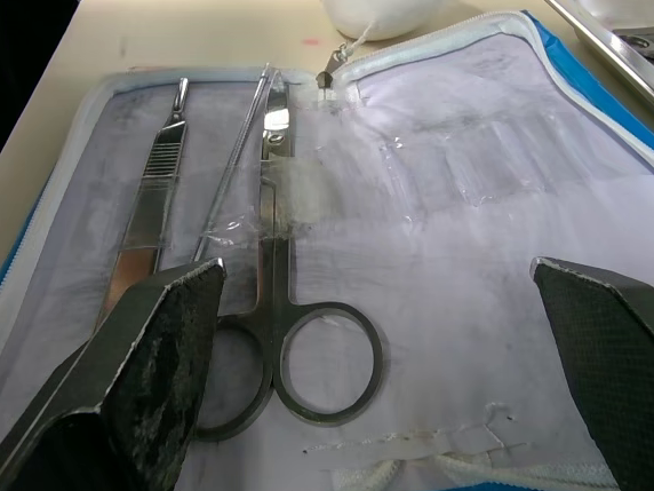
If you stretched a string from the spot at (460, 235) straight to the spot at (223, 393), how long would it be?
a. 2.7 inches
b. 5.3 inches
a
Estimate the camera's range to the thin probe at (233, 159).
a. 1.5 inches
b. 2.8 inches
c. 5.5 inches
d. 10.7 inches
c
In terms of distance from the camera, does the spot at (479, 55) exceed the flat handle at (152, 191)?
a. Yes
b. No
a
